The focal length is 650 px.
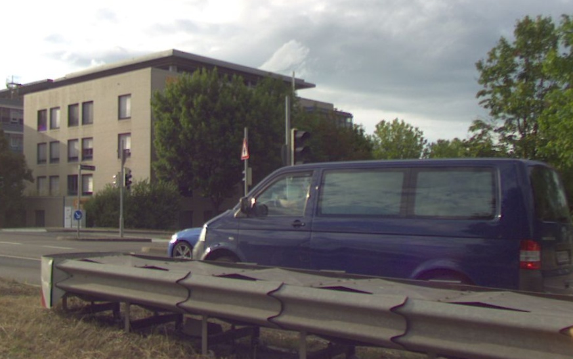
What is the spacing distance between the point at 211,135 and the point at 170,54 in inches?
538

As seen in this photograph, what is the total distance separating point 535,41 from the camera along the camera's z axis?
130 feet

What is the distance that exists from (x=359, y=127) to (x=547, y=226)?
62.3 m

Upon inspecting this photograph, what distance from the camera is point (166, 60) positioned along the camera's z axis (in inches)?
2370

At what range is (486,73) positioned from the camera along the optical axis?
40.7 metres

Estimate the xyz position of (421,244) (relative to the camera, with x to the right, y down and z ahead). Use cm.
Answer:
(140, 67, 729)

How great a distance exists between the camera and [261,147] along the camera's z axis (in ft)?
165

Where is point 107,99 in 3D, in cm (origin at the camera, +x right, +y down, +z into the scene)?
(-1672, -721, 5923)

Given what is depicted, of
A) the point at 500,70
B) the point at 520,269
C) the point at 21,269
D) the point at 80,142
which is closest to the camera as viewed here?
the point at 520,269

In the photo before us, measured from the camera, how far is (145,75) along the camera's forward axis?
2211 inches

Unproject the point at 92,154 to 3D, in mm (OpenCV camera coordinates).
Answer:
(-19272, -2379, 62888)

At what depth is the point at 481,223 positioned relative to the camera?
6999mm

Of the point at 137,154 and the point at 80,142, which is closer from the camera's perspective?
the point at 137,154

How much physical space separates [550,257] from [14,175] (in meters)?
56.6

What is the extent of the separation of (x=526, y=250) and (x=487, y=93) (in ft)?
120

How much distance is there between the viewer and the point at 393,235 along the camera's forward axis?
7483mm

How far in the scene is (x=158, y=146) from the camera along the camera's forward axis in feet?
161

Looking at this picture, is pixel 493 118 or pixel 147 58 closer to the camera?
pixel 493 118

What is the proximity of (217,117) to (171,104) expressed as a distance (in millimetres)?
4484

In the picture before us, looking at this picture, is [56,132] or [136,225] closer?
[136,225]

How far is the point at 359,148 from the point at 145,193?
86.8 feet

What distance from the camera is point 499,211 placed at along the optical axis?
706cm

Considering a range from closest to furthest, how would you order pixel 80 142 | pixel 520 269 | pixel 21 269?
pixel 520 269
pixel 21 269
pixel 80 142
